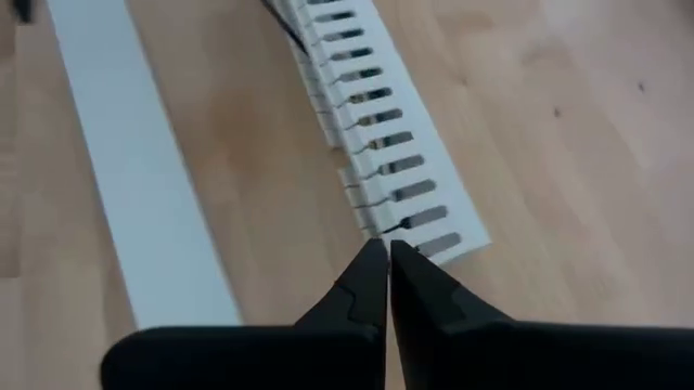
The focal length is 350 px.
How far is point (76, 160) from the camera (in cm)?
22.5
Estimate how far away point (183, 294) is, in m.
0.200
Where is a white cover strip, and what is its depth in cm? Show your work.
Pixel: (177, 287)
Edge pixels: (97, 177), (178, 150)
Span in the image = √((178 − 97)² + (177 − 150)²) = 85 px
Real span ≈ 5.2 cm
Depth = focal length × real span ÷ span in the image = 350 × 5.2 ÷ 85 = 21.4 cm
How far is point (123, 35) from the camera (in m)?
0.258
